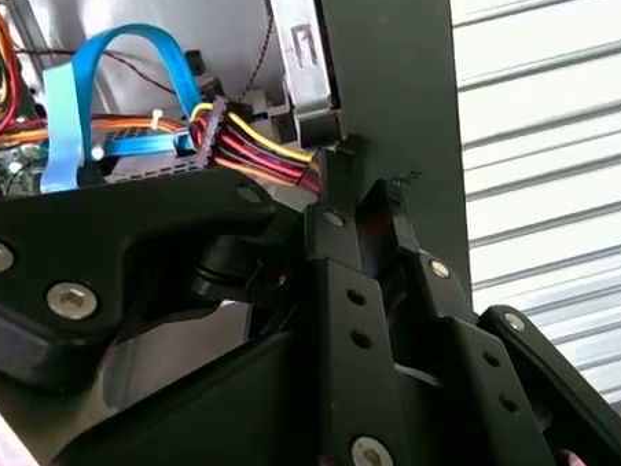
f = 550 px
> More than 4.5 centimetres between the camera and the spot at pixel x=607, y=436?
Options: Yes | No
Yes
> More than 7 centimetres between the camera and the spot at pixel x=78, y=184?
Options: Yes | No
Yes
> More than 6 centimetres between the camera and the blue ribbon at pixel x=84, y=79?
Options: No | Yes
Yes
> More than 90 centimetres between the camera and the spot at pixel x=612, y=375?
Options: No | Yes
No
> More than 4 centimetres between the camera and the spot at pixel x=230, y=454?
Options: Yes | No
Yes
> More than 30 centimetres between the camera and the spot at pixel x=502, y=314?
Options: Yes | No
No
